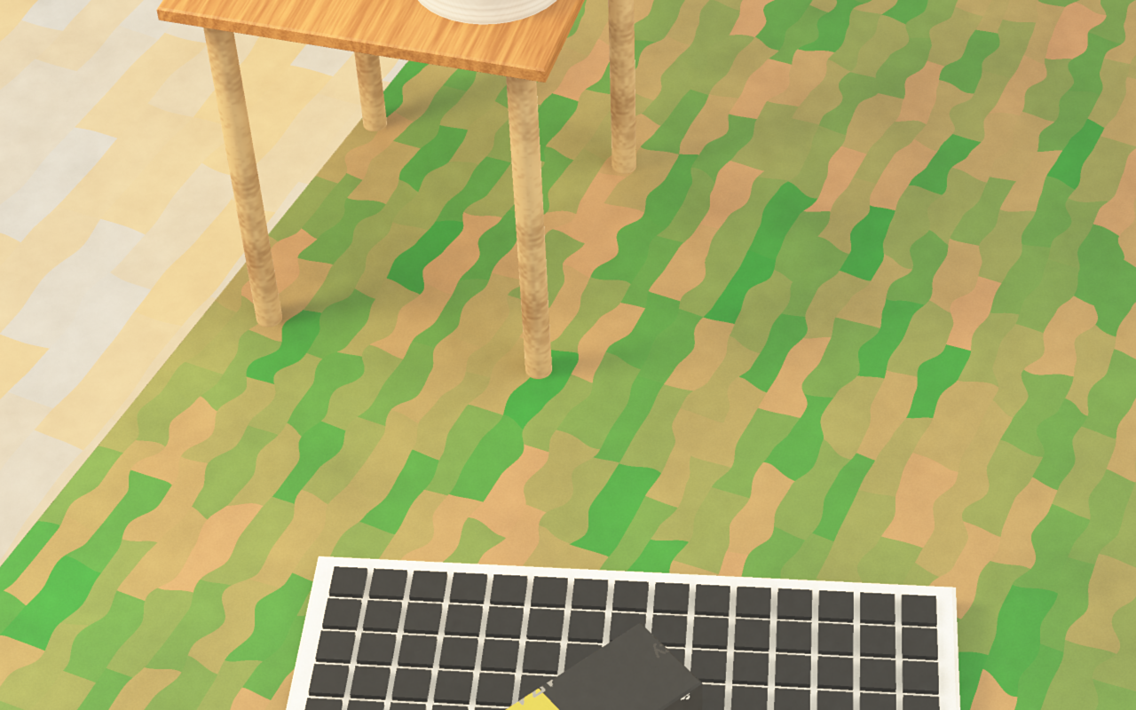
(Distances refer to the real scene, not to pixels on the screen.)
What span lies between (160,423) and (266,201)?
1330mm

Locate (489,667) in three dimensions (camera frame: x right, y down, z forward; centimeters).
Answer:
(-3.6, 14.2, 104.1)

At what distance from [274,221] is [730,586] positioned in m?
1.466

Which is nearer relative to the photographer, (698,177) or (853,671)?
(853,671)

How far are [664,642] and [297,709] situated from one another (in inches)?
6.63

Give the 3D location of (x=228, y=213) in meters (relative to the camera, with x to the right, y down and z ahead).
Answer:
(-0.366, -0.153, 2.475)

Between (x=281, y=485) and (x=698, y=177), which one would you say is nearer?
(x=281, y=485)

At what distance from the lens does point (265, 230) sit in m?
1.180

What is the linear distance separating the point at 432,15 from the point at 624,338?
9.18 inches

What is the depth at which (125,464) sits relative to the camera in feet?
3.798

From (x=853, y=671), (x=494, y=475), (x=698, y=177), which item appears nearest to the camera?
(x=853, y=671)

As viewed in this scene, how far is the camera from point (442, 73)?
1.370m

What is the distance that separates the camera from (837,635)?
1047 millimetres

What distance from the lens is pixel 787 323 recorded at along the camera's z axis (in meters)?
1.213

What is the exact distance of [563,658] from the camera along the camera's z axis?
3.433 feet

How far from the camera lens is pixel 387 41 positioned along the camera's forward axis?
104.0cm

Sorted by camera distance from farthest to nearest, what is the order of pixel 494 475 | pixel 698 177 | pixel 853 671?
pixel 698 177 > pixel 494 475 > pixel 853 671

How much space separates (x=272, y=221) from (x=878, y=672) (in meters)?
1.530

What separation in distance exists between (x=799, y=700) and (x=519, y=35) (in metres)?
0.324

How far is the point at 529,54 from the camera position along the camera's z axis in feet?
3.380

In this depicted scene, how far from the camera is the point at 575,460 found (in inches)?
45.27

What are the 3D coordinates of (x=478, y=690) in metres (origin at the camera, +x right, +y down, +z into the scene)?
(-0.040, 0.151, 1.032)

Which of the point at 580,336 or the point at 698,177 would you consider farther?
the point at 698,177
